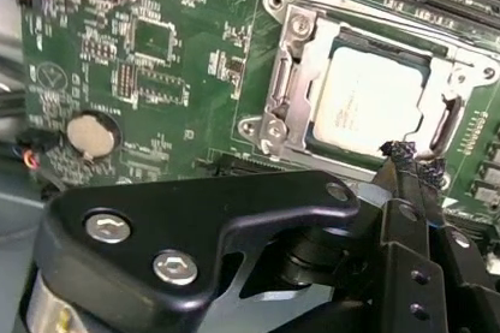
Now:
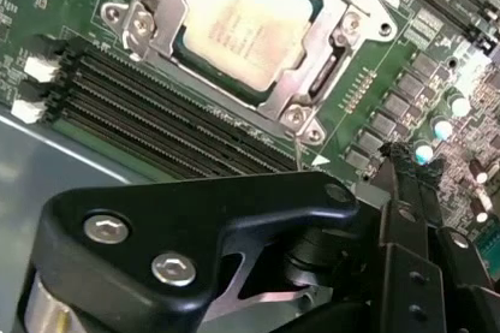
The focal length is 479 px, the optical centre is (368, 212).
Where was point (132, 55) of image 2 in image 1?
[271, 157]
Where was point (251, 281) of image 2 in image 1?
on the gripper
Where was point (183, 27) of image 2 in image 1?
[311, 122]
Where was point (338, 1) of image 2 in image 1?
[443, 62]
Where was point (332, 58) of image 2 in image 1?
[446, 112]
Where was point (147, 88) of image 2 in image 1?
hidden
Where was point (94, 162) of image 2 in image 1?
hidden
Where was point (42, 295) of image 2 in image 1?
on the gripper
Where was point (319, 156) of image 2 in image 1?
[447, 199]
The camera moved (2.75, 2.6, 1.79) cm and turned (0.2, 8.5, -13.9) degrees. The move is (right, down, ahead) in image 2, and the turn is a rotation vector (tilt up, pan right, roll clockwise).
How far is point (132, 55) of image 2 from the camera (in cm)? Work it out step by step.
Match in image 1: (271, 157)
Lens distortion: small
Without the rotation = (271, 157) rotated by (-0.2, -8.5, 13.9) degrees = (212, 125)
Disparity in x = 212 - 132 = 80 px
Pixels from centre = 212 - 368 = -156 px
Depth = (focal length * move right - pixels from centre * move ahead) / disparity = (479 * 2.75 - (-156) * 1.79) / 80 = (1317.25 - (-279.24)) / 80 = 1596.49 / 80 = 20.0 cm
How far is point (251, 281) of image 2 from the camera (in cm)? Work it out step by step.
Match in image 1: it moves with the camera, so can't triangulate
Depth by eye: about 10.3 cm
